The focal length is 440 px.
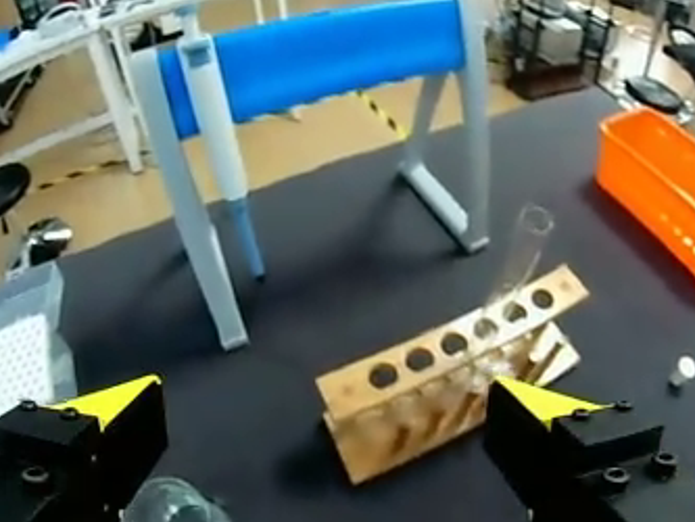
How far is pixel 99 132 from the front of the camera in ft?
7.070

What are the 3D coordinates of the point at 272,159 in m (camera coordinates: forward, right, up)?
(1.877, -0.326, 0.439)

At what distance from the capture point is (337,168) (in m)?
0.603

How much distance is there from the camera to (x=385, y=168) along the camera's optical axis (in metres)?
0.599

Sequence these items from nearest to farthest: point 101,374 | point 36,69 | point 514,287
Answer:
point 514,287, point 101,374, point 36,69

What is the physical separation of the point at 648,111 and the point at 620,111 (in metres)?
0.179

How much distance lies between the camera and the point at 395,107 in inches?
83.52

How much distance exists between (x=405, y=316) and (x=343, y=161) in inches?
10.36

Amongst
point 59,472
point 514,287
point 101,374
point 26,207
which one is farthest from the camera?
point 26,207

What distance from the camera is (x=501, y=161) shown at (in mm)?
600

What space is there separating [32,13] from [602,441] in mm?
4626

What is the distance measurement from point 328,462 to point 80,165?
2.199 meters

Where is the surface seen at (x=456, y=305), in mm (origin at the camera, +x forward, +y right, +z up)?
(451, 113, -48)

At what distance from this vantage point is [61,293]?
0.468m

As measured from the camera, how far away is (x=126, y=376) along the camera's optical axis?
0.402 meters

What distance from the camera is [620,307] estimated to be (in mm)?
432

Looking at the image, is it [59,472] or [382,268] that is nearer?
[59,472]

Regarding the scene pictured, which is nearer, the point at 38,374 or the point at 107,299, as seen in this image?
the point at 38,374

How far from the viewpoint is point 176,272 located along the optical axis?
19.29 inches

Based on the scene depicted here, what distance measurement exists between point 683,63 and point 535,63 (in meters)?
0.908

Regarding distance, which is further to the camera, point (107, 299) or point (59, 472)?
point (107, 299)

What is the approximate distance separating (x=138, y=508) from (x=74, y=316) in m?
0.285

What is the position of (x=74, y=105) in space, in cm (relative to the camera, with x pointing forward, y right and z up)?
(243.5, -183.5, 101.7)
